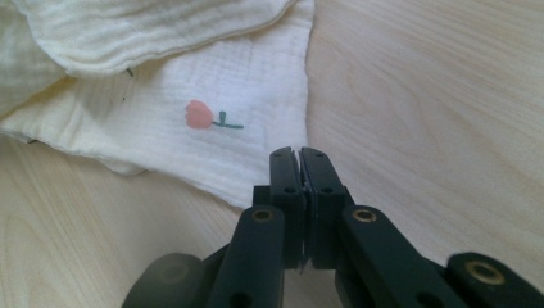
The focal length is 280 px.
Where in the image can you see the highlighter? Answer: Highlighter not found.
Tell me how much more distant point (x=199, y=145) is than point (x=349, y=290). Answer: About 0.052 meters.
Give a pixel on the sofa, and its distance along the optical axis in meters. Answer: No sofa visible.
